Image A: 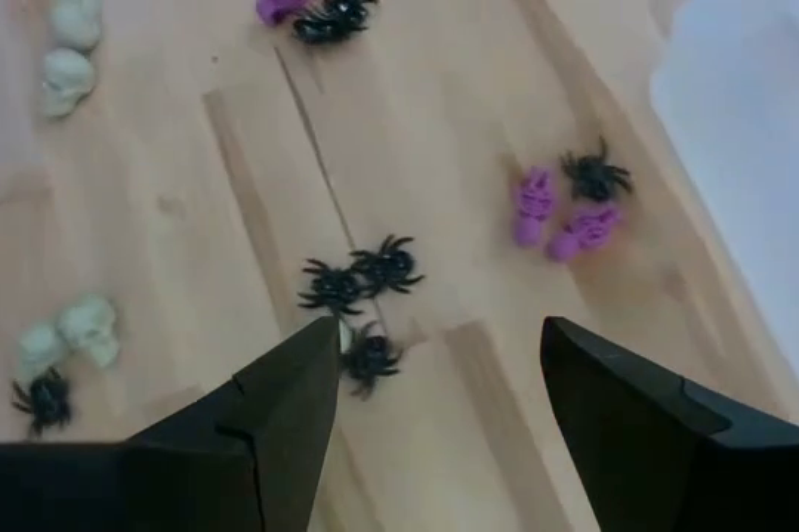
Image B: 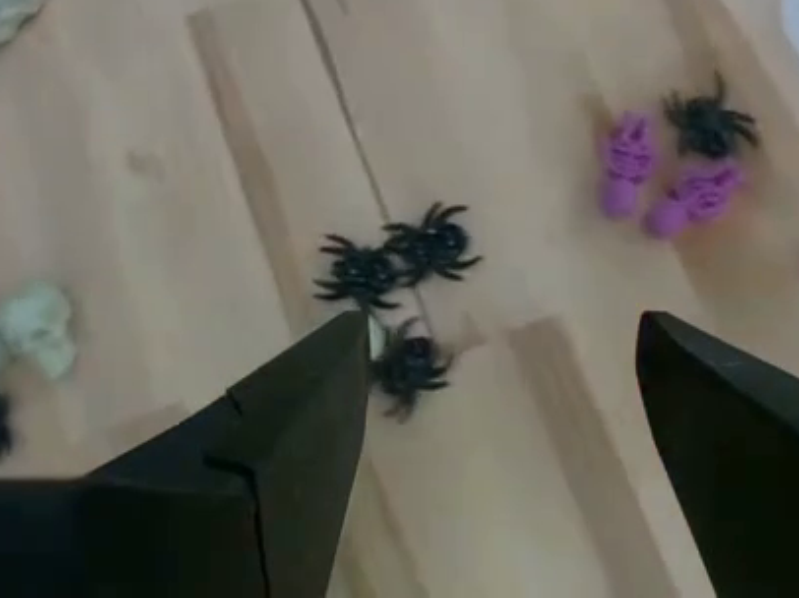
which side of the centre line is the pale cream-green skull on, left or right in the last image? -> left
